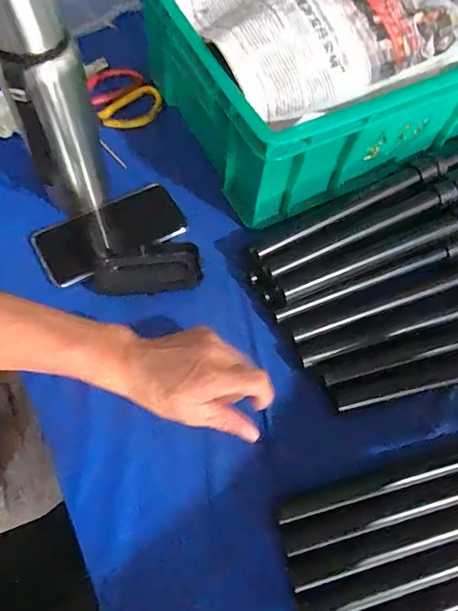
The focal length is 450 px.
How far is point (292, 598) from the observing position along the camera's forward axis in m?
0.363

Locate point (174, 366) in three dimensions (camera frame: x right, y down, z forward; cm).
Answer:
(-4.6, 5.2, 38.0)

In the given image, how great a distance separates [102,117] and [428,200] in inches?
16.11

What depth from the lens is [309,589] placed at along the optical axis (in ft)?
1.196

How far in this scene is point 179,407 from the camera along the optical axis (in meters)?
0.386

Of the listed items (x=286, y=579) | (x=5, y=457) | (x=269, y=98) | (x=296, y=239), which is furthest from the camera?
(x=5, y=457)

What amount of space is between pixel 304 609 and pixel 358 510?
90mm

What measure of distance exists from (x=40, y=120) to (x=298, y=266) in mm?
282

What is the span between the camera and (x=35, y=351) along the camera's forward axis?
0.372 metres

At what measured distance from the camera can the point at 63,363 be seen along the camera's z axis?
1.253 ft

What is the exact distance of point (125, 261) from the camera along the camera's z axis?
490 millimetres

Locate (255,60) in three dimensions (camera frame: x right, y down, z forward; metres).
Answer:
(0.025, -0.237, 0.441)

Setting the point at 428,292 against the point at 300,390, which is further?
the point at 428,292

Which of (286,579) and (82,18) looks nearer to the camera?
(286,579)

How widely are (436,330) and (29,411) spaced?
3.140 ft

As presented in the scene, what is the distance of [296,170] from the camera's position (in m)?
0.465

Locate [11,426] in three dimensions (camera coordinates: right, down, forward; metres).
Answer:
(-0.525, 0.291, 1.070)

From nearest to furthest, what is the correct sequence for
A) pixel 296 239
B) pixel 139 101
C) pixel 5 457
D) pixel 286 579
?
pixel 286 579
pixel 296 239
pixel 139 101
pixel 5 457

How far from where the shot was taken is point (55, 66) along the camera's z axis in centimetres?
36.5

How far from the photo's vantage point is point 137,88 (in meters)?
0.604

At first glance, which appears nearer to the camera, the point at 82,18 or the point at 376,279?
the point at 376,279

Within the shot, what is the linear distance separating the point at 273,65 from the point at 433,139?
0.779ft

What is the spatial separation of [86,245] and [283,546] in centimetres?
35.7
